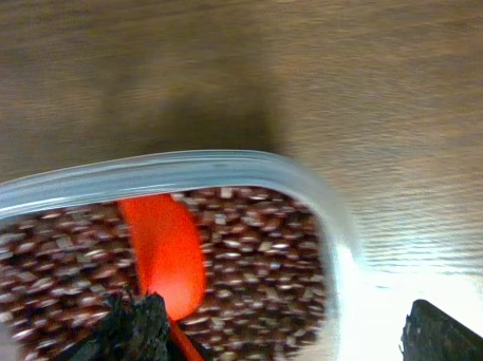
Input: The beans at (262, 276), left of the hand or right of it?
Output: Relative to the end effector, the beans at (262, 276) falls on the left.
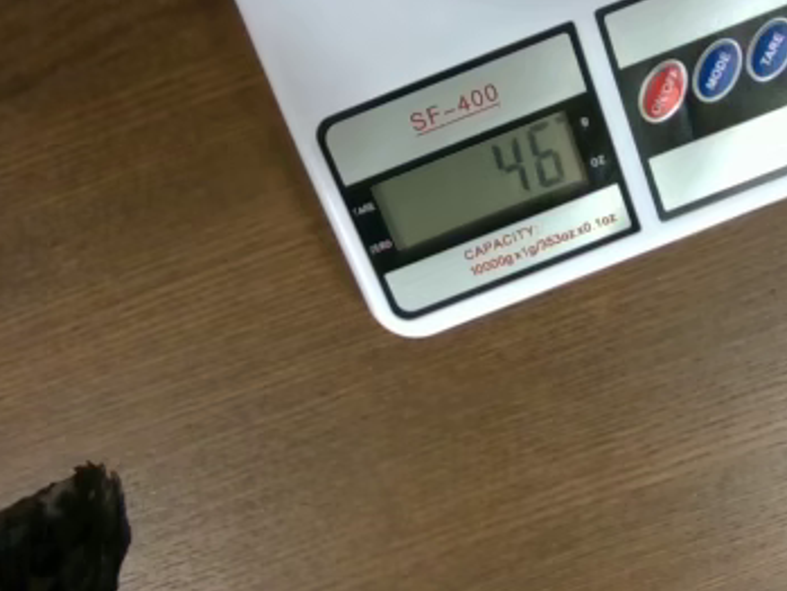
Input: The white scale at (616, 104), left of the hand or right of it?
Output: Relative to the end effector, the white scale at (616, 104) falls on the right.
